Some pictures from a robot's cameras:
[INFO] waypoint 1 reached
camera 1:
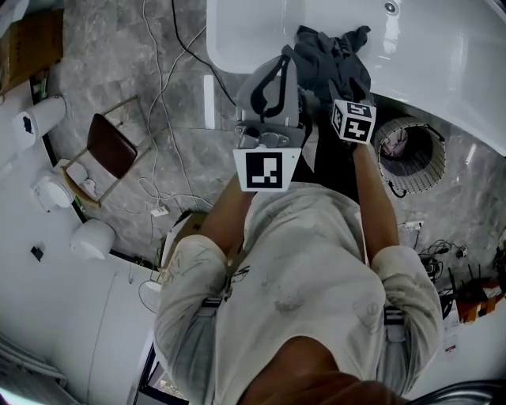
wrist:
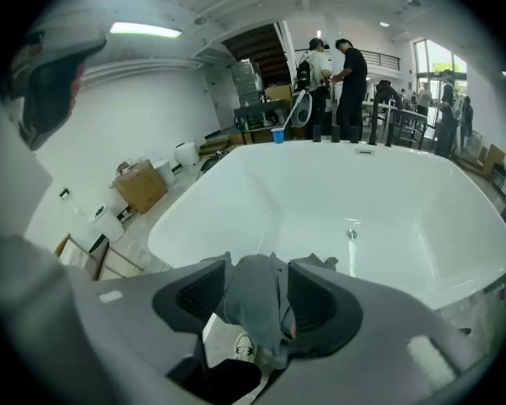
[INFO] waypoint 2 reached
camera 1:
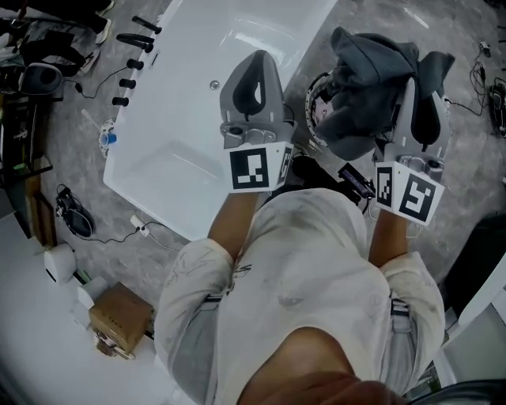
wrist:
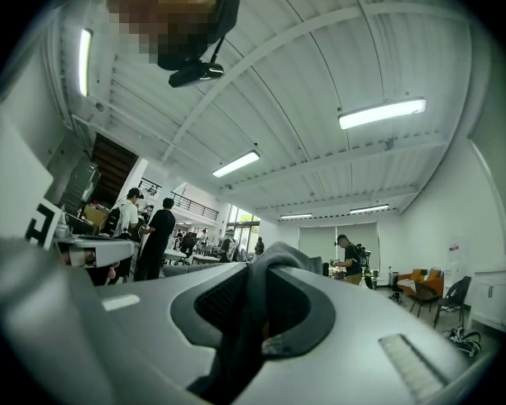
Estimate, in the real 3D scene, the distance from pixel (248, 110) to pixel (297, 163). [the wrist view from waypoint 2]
Around 134.7 centimeters, point to point.
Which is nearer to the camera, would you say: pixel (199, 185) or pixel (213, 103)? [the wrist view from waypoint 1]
The closer one is pixel (199, 185).
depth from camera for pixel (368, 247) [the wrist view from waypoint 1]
The depth is 52.4 centimeters.
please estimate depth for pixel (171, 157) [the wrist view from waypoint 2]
266.0 centimeters from the camera.
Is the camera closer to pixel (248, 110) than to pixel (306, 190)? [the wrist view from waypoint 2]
yes
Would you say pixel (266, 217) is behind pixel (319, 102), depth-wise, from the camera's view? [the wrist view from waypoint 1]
no
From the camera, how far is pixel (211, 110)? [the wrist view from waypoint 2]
153.2 centimeters.
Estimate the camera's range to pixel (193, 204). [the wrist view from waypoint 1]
Approximately 44.6 centimeters.
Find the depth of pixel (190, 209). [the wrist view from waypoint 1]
43.5 centimeters, roughly.
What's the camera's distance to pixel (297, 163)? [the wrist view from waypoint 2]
Looks like 231.0 centimeters.
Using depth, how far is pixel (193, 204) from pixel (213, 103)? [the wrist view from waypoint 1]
About 456.8 centimeters.
